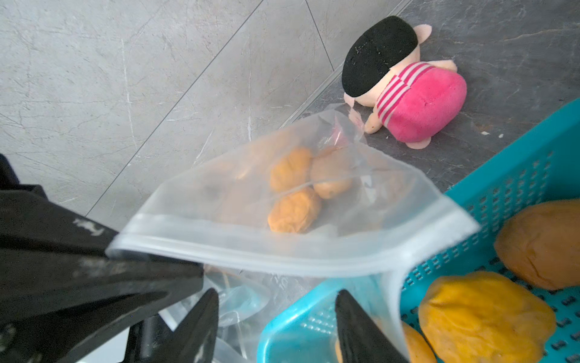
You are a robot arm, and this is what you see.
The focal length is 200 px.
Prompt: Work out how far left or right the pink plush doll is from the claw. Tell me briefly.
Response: Just about 6.5 inches to the right.

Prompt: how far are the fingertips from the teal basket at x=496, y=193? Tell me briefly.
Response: Estimated at 7.5 inches.

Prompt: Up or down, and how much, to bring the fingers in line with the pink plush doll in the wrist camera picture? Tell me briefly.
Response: Should be 2.7 inches up.

